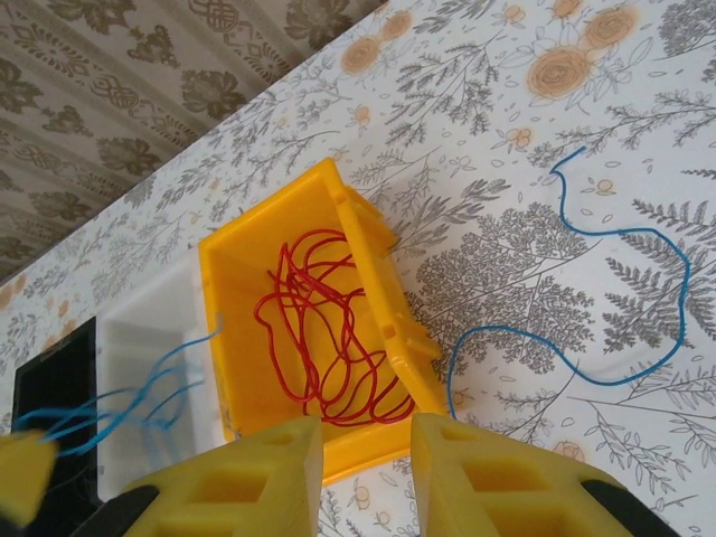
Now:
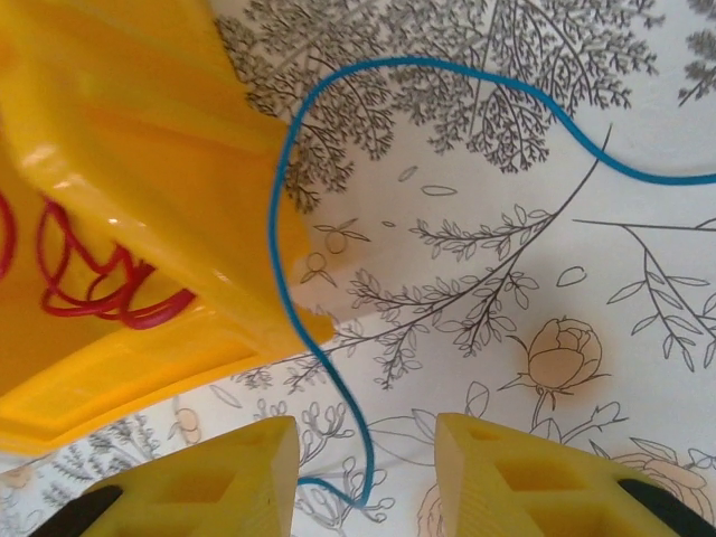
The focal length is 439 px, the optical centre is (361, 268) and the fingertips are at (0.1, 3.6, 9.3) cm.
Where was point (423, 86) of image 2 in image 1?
[500, 333]
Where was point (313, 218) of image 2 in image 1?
[447, 386]
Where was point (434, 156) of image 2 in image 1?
[505, 363]
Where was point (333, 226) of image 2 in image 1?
[457, 391]
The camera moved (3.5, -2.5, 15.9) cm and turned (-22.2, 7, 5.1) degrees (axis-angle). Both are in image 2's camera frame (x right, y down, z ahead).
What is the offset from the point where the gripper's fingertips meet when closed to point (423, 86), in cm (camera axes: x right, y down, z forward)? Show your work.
In image 1: (500, 333)
Lens distortion: small
Corrected for the turn = (500, 333) rotated by (22.2, -7, -5.1) degrees = (442, 151)
Parallax in y = 151 - 86 = 65 px
Pixels from centre = 151 - 268 = -117 px
Depth = (focal length * move down - pixels from centre * move ahead) / parallax = (439 * (-2.5) - (-117) * 15.9) / 65 = (-1097.5 - (-1860.3)) / 65 = 762.8 / 65 = 11.7 cm
Right of the camera = (x - centre x) * depth / focal length = (423 - 361) * 11.7 / 439 = 1.7 cm
Down from the camera = (y - centre y) * depth / focal length = (86 - 268) * 11.7 / 439 = -4.9 cm
From the fingertips = (right, down, depth) - fingertips = (1.7, -4.9, 11.7) - (0.1, 3.6, 9.3) = (1.6, -8.5, 2.4) cm
Between the fingers? no
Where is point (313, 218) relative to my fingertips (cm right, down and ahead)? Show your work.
In image 1: (447, 386)
Lens distortion: small
Corrected for the turn = (447, 386) rotated by (22.2, -7, -5.1) degrees = (393, 207)
Parallax in x = 393 - 313 = 80 px
Pixels from centre = 393 - 361 = 32 px
Depth = (focal length * move right - pixels from centre * move ahead) / parallax = (439 * 3.5 - 32 * 15.9) / 80 = (1536.5 - 508.8) / 80 = 1027.7 / 80 = 12.8 cm
Right of the camera = (x - centre x) * depth / focal length = (313 - 361) * 12.8 / 439 = -1.4 cm
Down from the camera = (y - centre y) * depth / focal length = (218 - 268) * 12.8 / 439 = -1.5 cm
From the fingertips = (right, down, depth) - fingertips = (-1.4, -1.5, 12.8) - (0.1, 3.6, 9.3) = (-1.5, -5.1, 3.5) cm
Between the fingers? no
